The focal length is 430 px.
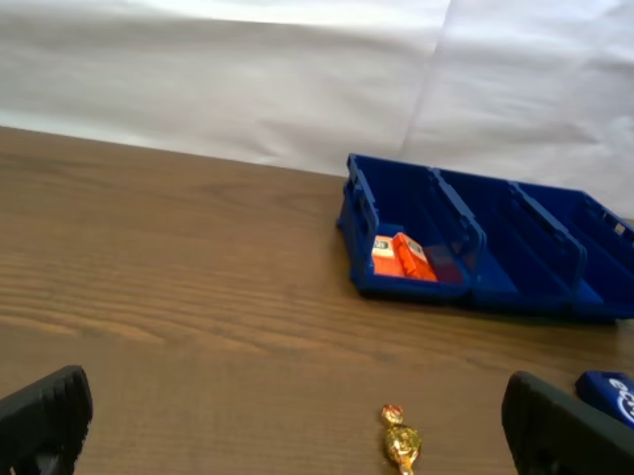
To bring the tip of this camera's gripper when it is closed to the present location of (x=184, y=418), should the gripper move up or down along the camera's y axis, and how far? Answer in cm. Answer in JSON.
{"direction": "down", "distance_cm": 7.8}

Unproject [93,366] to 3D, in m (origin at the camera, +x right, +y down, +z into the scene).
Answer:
(-0.152, 0.087, 0.278)

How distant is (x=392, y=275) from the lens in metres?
0.40

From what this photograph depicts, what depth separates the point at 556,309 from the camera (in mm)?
423

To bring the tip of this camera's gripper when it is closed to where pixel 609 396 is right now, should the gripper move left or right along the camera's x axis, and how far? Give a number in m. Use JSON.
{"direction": "right", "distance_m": 0.223}

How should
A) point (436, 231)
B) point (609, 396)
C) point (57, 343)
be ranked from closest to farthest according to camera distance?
1. point (57, 343)
2. point (609, 396)
3. point (436, 231)

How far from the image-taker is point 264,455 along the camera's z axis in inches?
10.05

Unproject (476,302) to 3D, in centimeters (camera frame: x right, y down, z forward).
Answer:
(14.9, 6.2, 41.5)

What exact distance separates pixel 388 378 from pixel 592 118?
0.51 metres

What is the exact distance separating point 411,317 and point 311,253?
4.72 inches

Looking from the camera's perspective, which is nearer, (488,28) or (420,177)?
(420,177)

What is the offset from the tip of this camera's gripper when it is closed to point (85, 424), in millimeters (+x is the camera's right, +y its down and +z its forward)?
(-48, 8, 0)

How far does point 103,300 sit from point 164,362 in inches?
3.22

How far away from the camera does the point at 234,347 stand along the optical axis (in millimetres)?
320

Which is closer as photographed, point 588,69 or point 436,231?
point 436,231

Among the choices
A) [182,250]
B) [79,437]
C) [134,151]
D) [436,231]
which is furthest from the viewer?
[134,151]

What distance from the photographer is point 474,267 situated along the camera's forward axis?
1.267 ft

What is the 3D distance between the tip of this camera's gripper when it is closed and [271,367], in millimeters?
226

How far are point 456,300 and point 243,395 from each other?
22.6cm

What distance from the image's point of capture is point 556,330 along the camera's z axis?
0.43 m

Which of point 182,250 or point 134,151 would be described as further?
point 134,151

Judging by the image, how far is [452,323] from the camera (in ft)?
1.32

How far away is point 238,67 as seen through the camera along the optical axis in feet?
1.76

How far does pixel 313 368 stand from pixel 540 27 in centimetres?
50.5

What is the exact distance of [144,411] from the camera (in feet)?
0.86

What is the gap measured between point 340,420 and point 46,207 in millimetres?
354

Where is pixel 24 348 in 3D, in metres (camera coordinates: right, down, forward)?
(-0.200, 0.076, 0.277)
